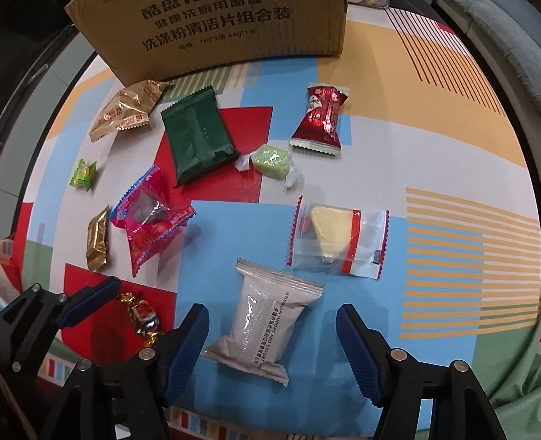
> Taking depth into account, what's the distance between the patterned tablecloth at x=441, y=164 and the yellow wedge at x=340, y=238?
111 mm
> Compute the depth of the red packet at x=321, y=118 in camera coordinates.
147 mm
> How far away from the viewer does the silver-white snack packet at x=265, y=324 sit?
110 mm
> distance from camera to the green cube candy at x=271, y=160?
153 mm
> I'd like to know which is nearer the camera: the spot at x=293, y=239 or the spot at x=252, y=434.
the spot at x=293, y=239
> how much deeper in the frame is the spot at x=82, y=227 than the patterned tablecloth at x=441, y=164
31 mm
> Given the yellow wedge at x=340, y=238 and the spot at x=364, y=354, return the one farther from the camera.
the yellow wedge at x=340, y=238
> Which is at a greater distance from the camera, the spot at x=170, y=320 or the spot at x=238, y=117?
the spot at x=238, y=117
